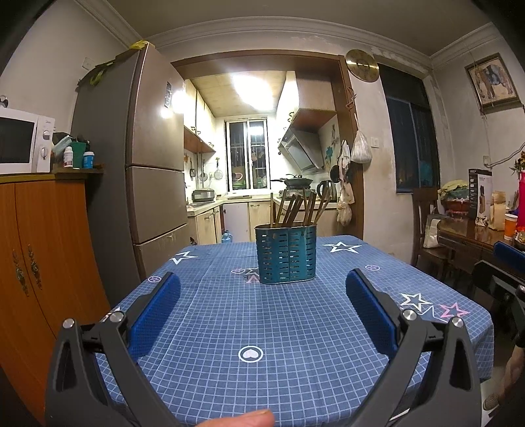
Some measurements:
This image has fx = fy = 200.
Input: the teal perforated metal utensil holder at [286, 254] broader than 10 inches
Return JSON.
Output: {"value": false}
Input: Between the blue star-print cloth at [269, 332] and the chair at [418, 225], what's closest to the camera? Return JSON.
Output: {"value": "blue star-print cloth"}
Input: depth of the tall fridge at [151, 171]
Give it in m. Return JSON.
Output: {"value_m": 0.86}
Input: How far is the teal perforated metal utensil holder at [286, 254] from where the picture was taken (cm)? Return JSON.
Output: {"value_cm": 47}
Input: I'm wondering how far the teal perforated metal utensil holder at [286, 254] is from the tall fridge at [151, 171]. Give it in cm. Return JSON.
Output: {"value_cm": 78}
